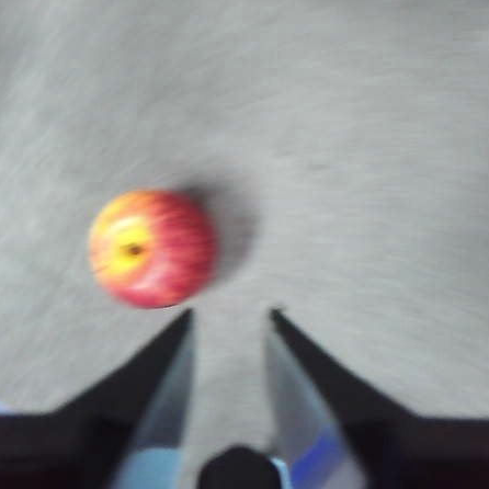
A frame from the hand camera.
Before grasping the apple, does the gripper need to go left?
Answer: Yes.
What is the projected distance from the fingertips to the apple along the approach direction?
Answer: Roughly 14.5 cm.
